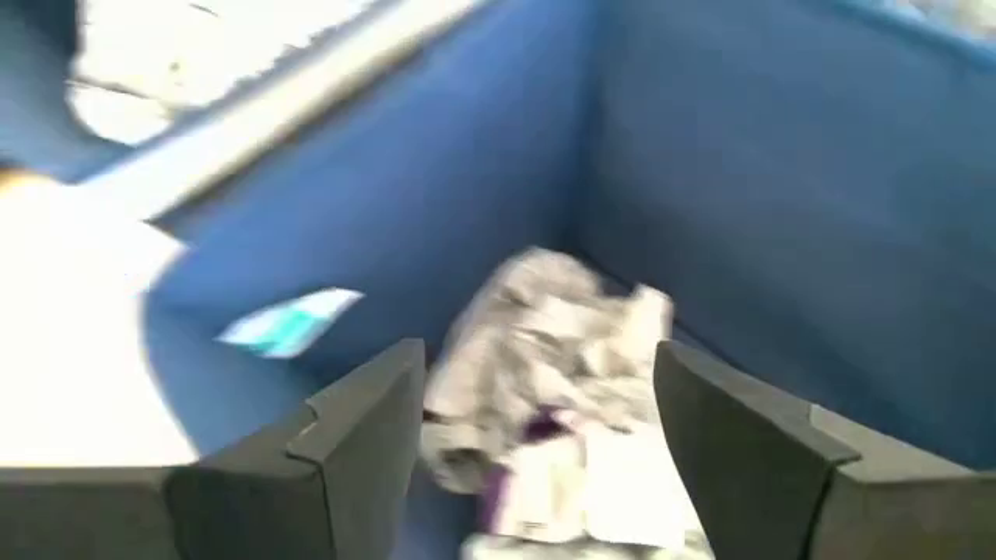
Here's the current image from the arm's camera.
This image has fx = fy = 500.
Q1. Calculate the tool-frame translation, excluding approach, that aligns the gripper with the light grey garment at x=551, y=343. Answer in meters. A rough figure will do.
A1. Right by 0.03 meters; down by 0.10 meters.

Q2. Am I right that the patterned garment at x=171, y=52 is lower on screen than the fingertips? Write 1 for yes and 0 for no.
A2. 0.

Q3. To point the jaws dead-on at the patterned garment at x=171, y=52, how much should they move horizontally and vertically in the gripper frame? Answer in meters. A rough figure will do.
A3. Left by 0.22 meters; up by 0.08 meters.

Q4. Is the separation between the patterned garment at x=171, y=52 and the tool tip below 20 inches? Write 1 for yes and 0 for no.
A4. 1

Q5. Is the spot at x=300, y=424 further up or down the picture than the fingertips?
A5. Down.

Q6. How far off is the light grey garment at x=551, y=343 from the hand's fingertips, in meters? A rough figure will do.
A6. Roughly 0.23 meters.

